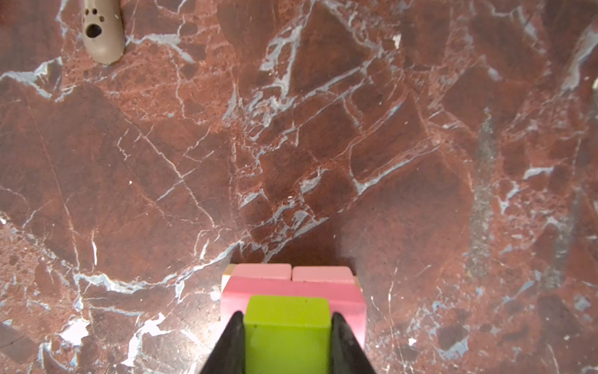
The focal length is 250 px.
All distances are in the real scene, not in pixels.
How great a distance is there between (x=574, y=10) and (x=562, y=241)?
0.364 feet

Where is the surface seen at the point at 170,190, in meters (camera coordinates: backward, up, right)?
(-0.146, -0.002, -0.076)

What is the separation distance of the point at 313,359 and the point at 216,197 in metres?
0.094

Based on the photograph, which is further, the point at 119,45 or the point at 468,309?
the point at 468,309

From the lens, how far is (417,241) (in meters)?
0.149

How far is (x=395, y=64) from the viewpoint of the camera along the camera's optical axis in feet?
0.448

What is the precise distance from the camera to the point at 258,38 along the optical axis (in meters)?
0.135

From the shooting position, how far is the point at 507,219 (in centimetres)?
14.7

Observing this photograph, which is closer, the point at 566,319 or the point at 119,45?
the point at 119,45

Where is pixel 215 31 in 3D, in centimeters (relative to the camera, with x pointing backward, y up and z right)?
(-13.5, 8.0, -4.6)

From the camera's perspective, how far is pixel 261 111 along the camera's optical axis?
0.460ft

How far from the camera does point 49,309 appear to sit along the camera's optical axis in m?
0.157

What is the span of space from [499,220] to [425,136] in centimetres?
5.9

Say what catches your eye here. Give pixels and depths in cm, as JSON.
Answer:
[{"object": "lime cube", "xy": [286, 345], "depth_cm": 8.5}]

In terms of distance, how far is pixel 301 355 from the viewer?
0.085 metres

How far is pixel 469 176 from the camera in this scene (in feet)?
0.473

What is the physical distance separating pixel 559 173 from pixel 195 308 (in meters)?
0.216
